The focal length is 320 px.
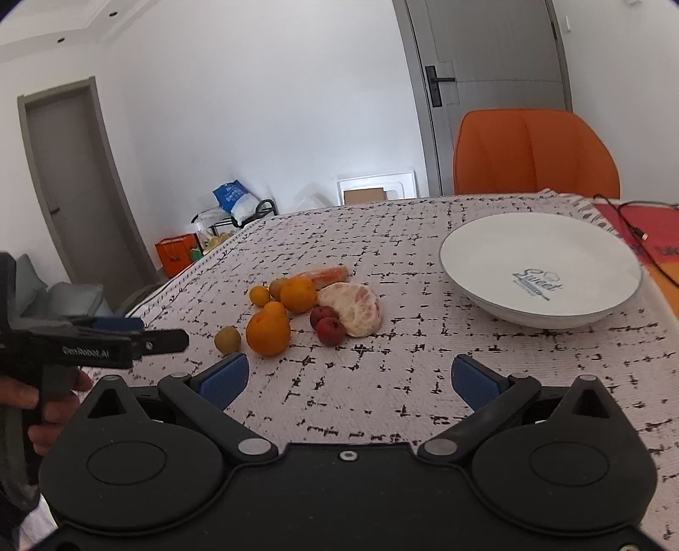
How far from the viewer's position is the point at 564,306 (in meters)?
0.232

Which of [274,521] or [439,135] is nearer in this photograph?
[274,521]

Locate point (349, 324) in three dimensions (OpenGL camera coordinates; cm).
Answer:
(0.1, -3.8, -27.4)

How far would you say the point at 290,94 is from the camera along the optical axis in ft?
5.337

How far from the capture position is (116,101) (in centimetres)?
185.6

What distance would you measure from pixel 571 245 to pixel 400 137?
4.994 ft

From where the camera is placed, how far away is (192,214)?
2.261 metres

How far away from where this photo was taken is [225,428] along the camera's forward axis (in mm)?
61

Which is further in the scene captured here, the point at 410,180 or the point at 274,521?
the point at 410,180

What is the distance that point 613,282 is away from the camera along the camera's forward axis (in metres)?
0.214

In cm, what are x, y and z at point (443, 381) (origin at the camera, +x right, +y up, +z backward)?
(6.6, -7.1, -20.7)

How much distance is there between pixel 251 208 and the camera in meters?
1.937

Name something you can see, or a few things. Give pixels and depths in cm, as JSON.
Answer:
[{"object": "empty white bowl", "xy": [539, 265], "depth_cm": 29.2}, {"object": "brown kiwi", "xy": [227, 339], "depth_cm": 27.9}]

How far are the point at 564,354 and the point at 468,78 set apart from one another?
164.2cm

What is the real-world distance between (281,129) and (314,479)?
200.7 centimetres

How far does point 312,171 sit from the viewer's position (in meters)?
1.858

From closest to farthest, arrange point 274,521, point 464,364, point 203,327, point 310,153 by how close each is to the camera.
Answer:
1. point 274,521
2. point 464,364
3. point 203,327
4. point 310,153

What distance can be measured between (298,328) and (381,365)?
10.1cm
